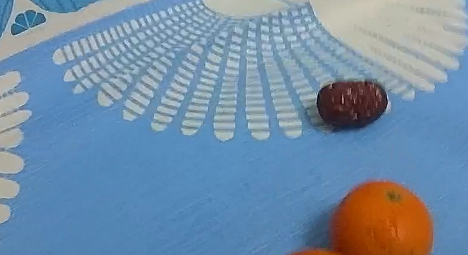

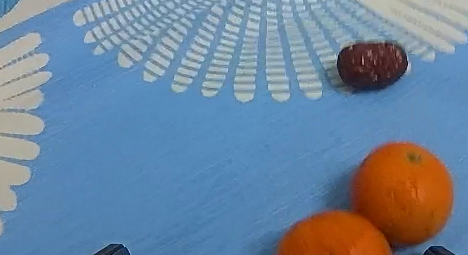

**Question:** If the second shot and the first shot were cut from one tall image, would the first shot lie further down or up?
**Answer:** up

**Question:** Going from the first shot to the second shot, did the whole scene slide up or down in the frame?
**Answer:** up

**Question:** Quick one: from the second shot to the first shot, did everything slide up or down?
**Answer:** down

